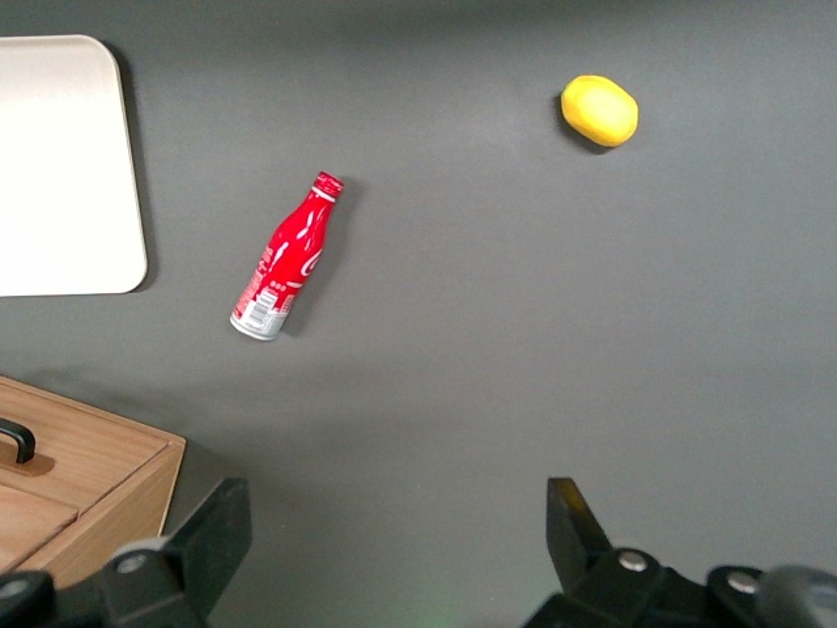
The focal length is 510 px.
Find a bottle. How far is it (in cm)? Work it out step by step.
Position in the image: (294, 247)
Opposite edges: (249, 335), (331, 176)
Apparent size = √((331 − 249)² + (335 − 176)²) = 179 px
Physical size ≈ 18.5 cm
Depth = focal length × physical size / apparent size = 510 × 18.5 / 179 = 52.7 cm
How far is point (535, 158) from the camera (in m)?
0.534
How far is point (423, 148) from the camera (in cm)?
53.4
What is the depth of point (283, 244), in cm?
50.6
